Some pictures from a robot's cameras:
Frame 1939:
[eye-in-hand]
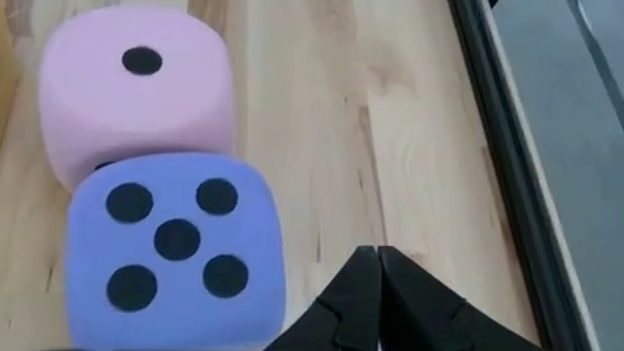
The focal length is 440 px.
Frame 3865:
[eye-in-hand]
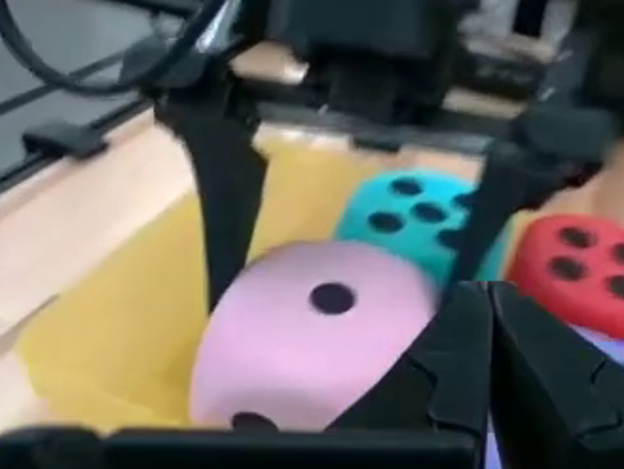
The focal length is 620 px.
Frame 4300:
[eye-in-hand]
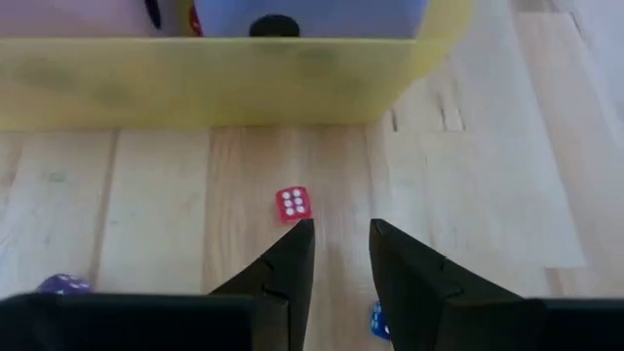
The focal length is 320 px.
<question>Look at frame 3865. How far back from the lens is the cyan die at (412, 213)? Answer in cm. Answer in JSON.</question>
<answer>{"value_cm": 29.1}</answer>
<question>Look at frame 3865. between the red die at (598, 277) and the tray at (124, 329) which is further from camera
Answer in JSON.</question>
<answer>{"value": "tray"}</answer>
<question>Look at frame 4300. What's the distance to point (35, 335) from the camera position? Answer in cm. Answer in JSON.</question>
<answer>{"value_cm": 3.6}</answer>
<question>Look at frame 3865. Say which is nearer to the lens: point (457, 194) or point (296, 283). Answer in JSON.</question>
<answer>{"value": "point (296, 283)"}</answer>
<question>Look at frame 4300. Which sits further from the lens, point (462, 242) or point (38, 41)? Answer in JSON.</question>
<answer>{"value": "point (462, 242)"}</answer>
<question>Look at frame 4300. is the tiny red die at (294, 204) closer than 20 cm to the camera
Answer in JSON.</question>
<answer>{"value": true}</answer>
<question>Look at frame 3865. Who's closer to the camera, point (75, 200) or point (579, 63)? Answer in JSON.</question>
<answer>{"value": "point (75, 200)"}</answer>
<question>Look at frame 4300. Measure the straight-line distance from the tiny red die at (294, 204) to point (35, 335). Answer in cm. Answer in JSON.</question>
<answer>{"value_cm": 10.2}</answer>
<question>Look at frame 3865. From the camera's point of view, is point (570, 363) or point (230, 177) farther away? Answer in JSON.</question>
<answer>{"value": "point (230, 177)"}</answer>
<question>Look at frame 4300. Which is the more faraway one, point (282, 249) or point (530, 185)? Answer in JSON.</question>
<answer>{"value": "point (530, 185)"}</answer>
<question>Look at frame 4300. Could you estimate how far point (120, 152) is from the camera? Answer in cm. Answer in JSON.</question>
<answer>{"value_cm": 15.1}</answer>
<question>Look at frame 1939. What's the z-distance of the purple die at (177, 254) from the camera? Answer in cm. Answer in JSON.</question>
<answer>{"value_cm": 16.7}</answer>
